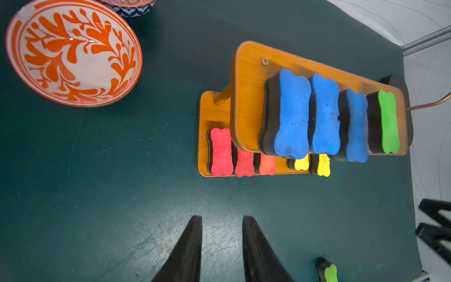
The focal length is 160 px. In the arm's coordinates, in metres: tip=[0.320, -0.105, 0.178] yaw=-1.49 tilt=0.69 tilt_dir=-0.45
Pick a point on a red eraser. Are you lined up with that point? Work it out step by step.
Red eraser: at (219, 167)
Spot straight below the gripper: (182, 183)
Offset right in the image ~ 0.053 m
Offset up in the image ~ 0.022 m
Image right, in the arm's axes = (cos(yaw), sin(yaw)) = (cos(-1.49), sin(-1.49)) = (0.081, -0.997)
Image up, in the arm's axes = (-sin(yaw), cos(yaw)) = (0.997, 0.081)
Move = offset right * image right + offset up * image up = 0.053 * (0.081, -0.997) + 0.022 * (0.997, 0.081) = (0.026, -0.051) m
New position = tip + move = (0.320, -0.105) + (0.026, -0.051) = (0.346, -0.156) m
Length of the move = sqrt(0.026**2 + (-0.051)**2) = 0.057 m
Lined up (within 0.02 m)? 0.057 >= 0.02, so no
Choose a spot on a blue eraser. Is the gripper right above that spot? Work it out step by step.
Blue eraser: at (324, 123)
Spot straight below the gripper: (182, 183)
Offset right in the image ~ 0.104 m
Offset up in the image ~ 0.066 m
Image right, in the arm's axes = (cos(yaw), sin(yaw)) = (cos(-1.49), sin(-1.49)) = (0.081, -0.997)
Image up, in the arm's axes = (-sin(yaw), cos(yaw)) = (0.997, 0.081)
Move = offset right * image right + offset up * image up = 0.104 * (0.081, -0.997) + 0.066 * (0.997, 0.081) = (0.074, -0.098) m
New position = tip + move = (0.320, -0.105) + (0.074, -0.098) = (0.394, -0.203) m
Length of the move = sqrt(0.074**2 + (-0.098)**2) = 0.123 m
Lined up (within 0.02 m)? 0.123 >= 0.02, so no
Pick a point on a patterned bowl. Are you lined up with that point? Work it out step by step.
Patterned bowl: at (74, 47)
Spot straight below the gripper: (182, 183)
Offset right in the image ~ -0.136 m
Offset up in the image ~ 0.165 m
Image right, in the arm's axes = (cos(yaw), sin(yaw)) = (cos(-1.49), sin(-1.49)) = (0.081, -0.997)
Image up, in the arm's axes = (-sin(yaw), cos(yaw)) = (0.997, 0.081)
Move = offset right * image right + offset up * image up = -0.136 * (0.081, -0.997) + 0.165 * (0.997, 0.081) = (0.153, 0.149) m
New position = tip + move = (0.320, -0.105) + (0.153, 0.149) = (0.473, 0.044) m
Length of the move = sqrt(0.153**2 + 0.149**2) = 0.214 m
Lined up (within 0.02 m)? 0.214 >= 0.02, so no
